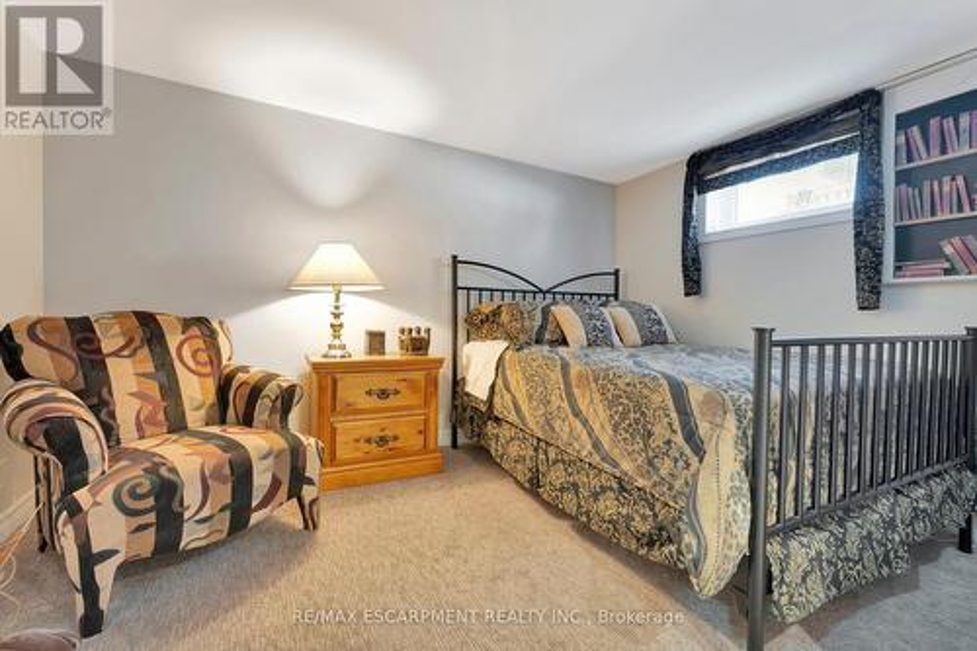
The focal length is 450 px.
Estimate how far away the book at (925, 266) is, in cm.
217.3
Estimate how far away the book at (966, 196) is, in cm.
205.3
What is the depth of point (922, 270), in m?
2.180
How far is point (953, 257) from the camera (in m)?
2.074
